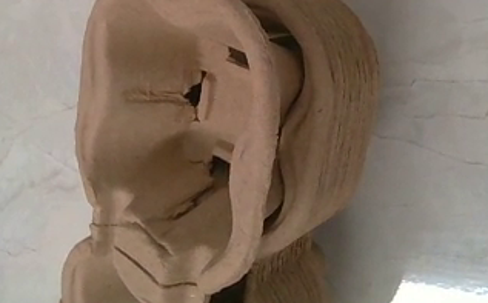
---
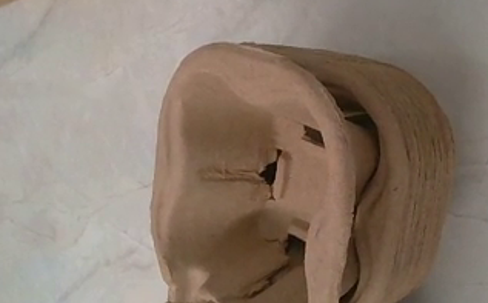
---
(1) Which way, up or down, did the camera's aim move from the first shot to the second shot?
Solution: Up
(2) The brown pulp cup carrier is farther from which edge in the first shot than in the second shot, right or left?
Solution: Right
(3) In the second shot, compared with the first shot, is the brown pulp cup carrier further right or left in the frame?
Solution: Right
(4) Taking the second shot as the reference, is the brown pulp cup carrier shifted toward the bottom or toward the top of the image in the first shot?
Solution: Toward the top
